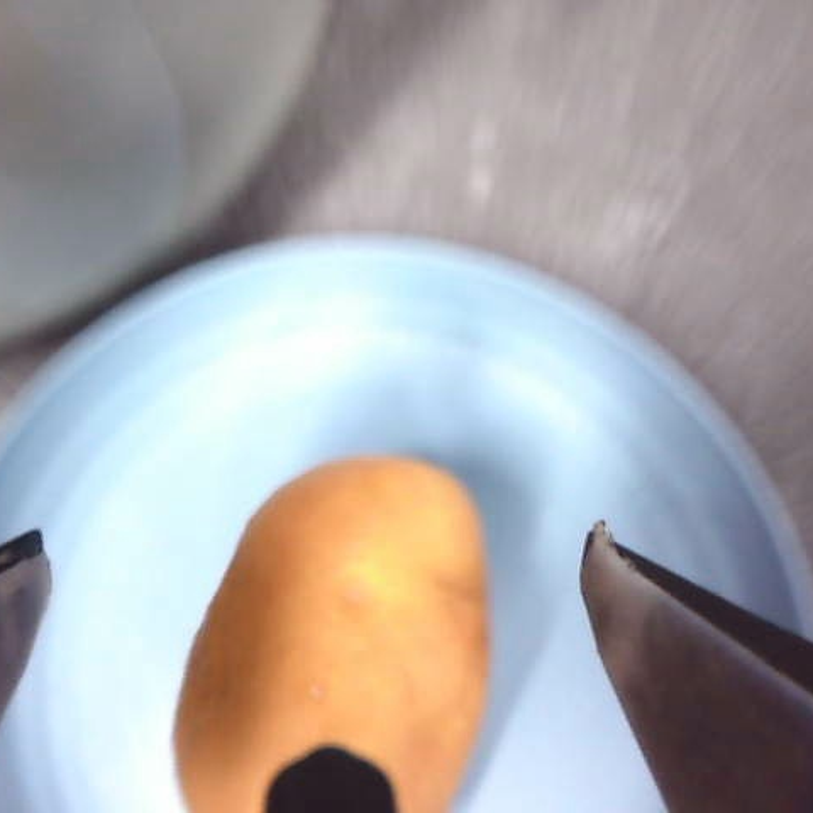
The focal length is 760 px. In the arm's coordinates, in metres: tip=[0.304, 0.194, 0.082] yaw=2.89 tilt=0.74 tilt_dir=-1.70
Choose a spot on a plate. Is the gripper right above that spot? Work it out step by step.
Plate: pixel (104, 492)
Where the gripper would land: (323, 561)
Offset right in the image: about -0.065 m
Offset up in the image: about 0.028 m
Image right, in the arm's axes = (cos(yaw), sin(yaw)) = (cos(2.89), sin(2.89)) = (-0.969, 0.249)
Image up, in the arm's axes = (-sin(yaw), cos(yaw)) = (-0.249, -0.969)
Move = offset right * image right + offset up * image up = -0.065 * (-0.969, 0.249) + 0.028 * (-0.249, -0.969) = (0.056, -0.043) m
Goal = tip + move = (0.304, 0.194) + (0.056, -0.043) = (0.360, 0.151) m
Distance to move = sqrt(0.056^2 + (-0.043)^2) = 0.071 m
Lined up (within 0.02 m)? 0.071 >= 0.02, so no
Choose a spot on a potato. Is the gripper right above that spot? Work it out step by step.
Potato: pixel (348, 636)
Where the gripper would land: (323, 561)
Offset right in the image: about 0.004 m
Offset up in the image: about -0.013 m
Image right, in the arm's axes = (cos(yaw), sin(yaw)) = (cos(2.89), sin(2.89)) = (-0.969, 0.249)
Image up, in the arm's axes = (-sin(yaw), cos(yaw)) = (-0.249, -0.969)
Move = offset right * image right + offset up * image up = 0.004 * (-0.969, 0.249) + (-0.013) * (-0.249, -0.969) = (-0.001, 0.014) m
Goal = tip + move = (0.304, 0.194) + (-0.001, 0.014) = (0.303, 0.208) m
Distance to move = sqrt((-0.001)^2 + 0.014^2) = 0.014 m
Lined up (within 0.02 m)? 0.014 < 0.02, so yes
